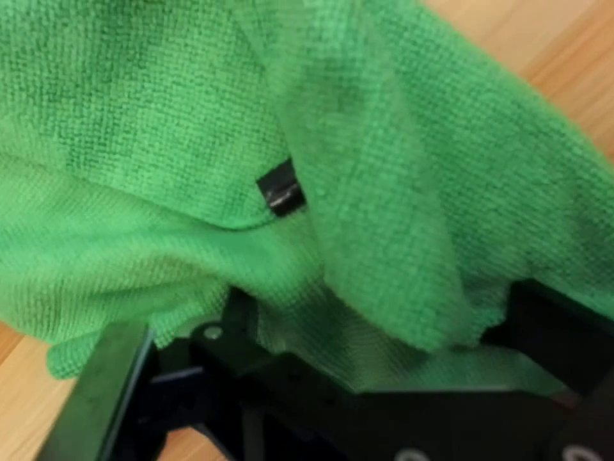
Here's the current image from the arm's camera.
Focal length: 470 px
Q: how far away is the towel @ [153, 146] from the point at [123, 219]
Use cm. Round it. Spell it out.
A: three centimetres
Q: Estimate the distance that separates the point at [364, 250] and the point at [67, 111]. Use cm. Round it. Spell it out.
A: eleven centimetres
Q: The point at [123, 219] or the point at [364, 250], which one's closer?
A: the point at [364, 250]
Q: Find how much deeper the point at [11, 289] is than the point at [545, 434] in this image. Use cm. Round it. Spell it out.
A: eight centimetres
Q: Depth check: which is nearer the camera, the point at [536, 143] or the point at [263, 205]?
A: the point at [536, 143]
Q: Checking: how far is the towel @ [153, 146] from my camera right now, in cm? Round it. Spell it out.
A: sixteen centimetres
